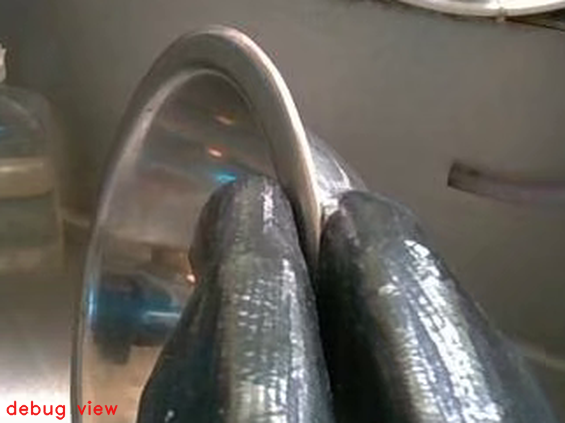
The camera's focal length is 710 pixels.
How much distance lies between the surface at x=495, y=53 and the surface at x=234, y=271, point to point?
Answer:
353mm.
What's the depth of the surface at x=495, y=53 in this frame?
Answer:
389mm.
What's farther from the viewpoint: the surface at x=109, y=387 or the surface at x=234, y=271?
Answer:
The surface at x=109, y=387.
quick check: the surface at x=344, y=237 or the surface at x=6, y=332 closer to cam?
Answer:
The surface at x=344, y=237.
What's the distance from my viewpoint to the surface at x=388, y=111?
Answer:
424mm.
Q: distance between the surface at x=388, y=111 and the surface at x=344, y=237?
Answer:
356mm.
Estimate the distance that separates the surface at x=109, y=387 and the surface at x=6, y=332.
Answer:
306mm.
